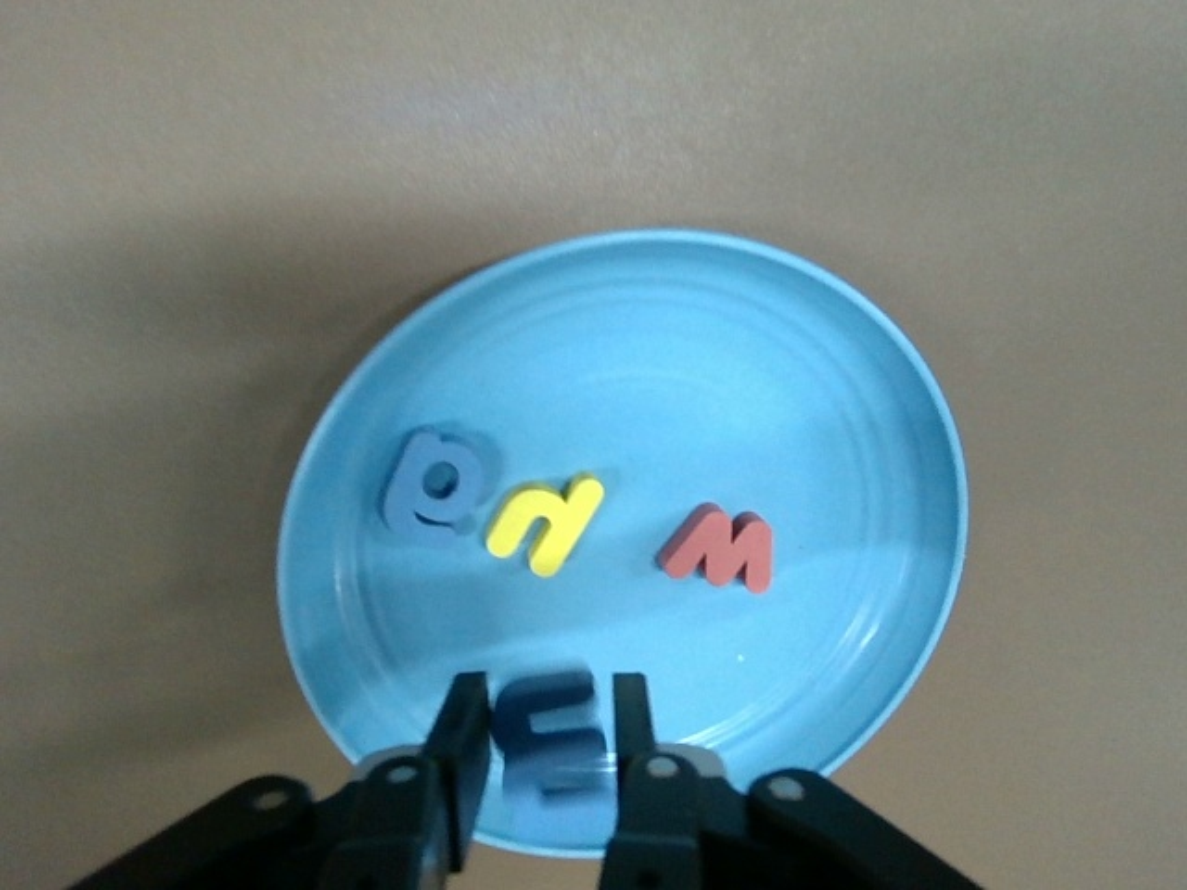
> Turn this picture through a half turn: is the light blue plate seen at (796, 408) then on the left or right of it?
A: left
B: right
A: left
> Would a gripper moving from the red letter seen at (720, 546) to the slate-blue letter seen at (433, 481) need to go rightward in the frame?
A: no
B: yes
A: no
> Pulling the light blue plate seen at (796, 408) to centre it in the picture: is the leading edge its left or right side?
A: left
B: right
A: left
